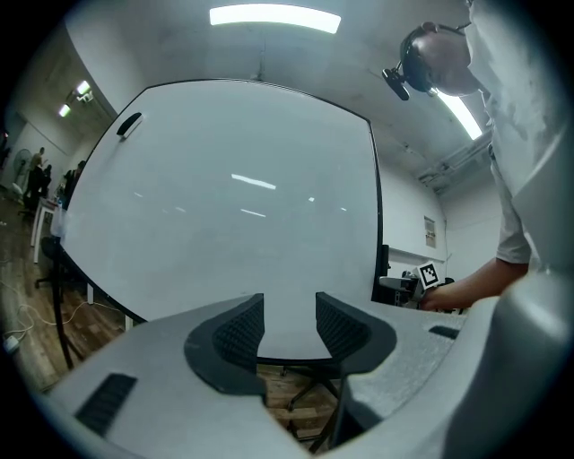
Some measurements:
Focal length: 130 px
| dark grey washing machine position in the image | Not found. |
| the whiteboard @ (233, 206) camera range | 11 inches. |
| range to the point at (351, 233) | 13 inches. |
